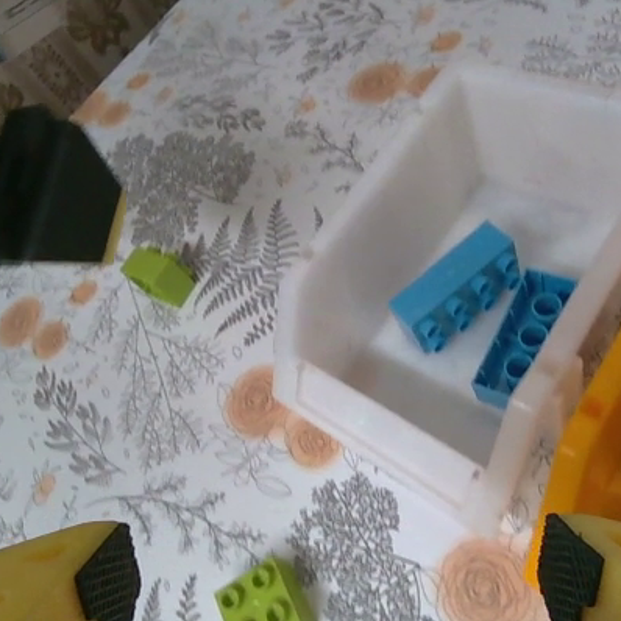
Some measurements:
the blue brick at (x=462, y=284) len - 64mm
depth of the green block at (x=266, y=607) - 254mm
